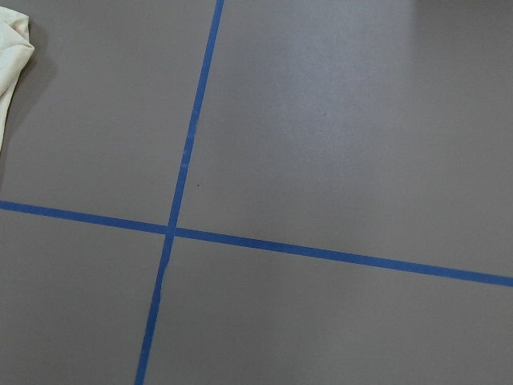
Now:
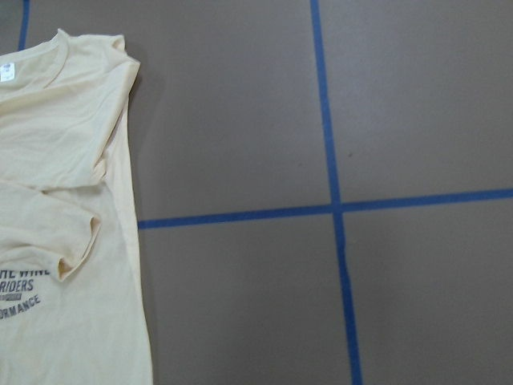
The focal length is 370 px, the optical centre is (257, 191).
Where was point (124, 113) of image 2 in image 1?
[8, 93]
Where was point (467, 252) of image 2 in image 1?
[266, 297]
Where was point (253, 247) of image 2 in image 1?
[88, 248]
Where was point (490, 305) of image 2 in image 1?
[269, 348]
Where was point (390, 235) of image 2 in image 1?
[208, 267]
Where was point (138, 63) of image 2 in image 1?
[32, 48]
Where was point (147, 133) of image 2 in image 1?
[26, 117]
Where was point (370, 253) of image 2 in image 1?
[186, 279]
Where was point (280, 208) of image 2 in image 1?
[122, 219]
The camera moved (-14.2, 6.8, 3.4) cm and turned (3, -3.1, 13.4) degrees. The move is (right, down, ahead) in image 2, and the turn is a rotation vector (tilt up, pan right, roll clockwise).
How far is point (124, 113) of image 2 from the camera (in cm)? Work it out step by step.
Match in image 1: (8, 93)
Lens distortion: small
Without the rotation = (8, 93) rotated by (-3, 3.1, -13.4) degrees = (25, 172)
Parallax in x = 25 - 124 = -99 px
Pixels from centre = 25 - 257 = -232 px
Depth = (focal length * move right - pixels from centre * move ahead) / parallax = (370 * (-14.2) - (-232) * 3.4) / (-99) = (-5254 - (-788.8)) / (-99) = -4465.2 / (-99) = 45.1 cm
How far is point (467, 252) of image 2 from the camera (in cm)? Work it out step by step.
Match in image 1: (266, 297)
Lens distortion: small
Without the rotation = (266, 297) rotated by (-3, 3.1, -13.4) degrees = (313, 311)
Parallax in x = 313 - 467 = -154 px
Pixels from centre = 313 - 257 = 56 px
Depth = (focal length * move right - pixels from centre * move ahead) / parallax = (370 * (-14.2) - 56 * 3.4) / (-154) = (-5254 - 190.4) / (-154) = -5444.4 / (-154) = 35.4 cm
